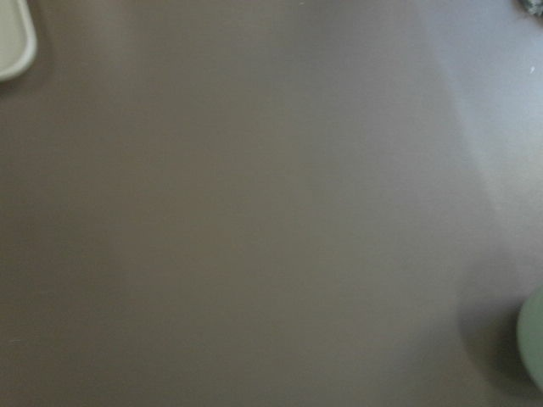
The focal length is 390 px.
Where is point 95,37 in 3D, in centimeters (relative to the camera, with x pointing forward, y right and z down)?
(34.3, -15.4, -14.7)

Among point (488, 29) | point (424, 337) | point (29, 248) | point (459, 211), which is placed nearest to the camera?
point (29, 248)

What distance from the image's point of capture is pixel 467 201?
0.390 metres

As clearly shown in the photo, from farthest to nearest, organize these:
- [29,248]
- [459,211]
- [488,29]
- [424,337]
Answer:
[488,29], [459,211], [424,337], [29,248]

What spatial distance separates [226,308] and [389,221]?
0.168 m

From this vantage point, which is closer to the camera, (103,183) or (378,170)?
(103,183)

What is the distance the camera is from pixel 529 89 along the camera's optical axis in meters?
0.439

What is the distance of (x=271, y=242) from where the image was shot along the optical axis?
0.341 m

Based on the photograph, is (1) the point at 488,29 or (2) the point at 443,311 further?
(1) the point at 488,29

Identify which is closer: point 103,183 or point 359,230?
point 103,183

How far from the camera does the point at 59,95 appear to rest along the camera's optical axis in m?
0.328

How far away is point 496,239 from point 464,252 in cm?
4.0

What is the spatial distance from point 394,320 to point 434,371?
5.7cm

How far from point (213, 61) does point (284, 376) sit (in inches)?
11.13

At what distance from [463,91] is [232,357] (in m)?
0.353

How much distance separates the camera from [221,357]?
1.027 ft

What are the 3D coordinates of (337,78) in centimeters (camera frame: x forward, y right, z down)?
(38.8, 6.4, -12.5)

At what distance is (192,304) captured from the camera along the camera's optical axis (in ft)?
1.040

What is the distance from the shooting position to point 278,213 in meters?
0.348

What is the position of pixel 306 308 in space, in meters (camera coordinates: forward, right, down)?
(0.335, 0.030, 0.087)

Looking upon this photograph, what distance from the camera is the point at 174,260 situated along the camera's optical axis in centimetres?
32.1

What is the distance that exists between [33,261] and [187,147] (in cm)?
14.9

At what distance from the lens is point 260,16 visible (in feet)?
1.258
